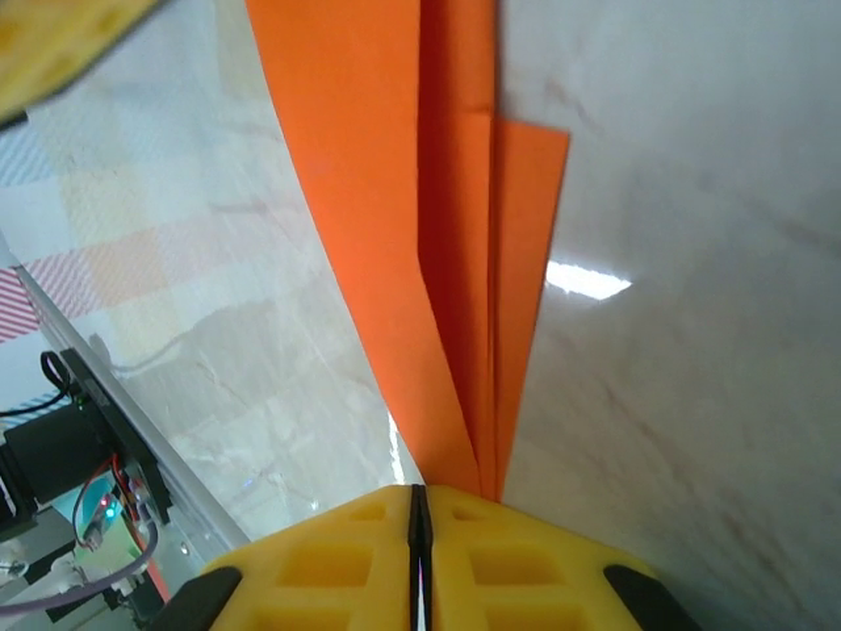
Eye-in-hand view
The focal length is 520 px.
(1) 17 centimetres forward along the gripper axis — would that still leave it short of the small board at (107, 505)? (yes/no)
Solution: Yes.
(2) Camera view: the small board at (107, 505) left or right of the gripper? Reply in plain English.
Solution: From the hand's current position, the small board at (107, 505) is to the left.
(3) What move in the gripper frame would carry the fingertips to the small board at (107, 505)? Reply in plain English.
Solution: Using the gripper's own axes, the move from the fingertips to the small board at (107, 505) is 25.9 centimetres left, 25.7 centimetres down and 24.4 centimetres forward.
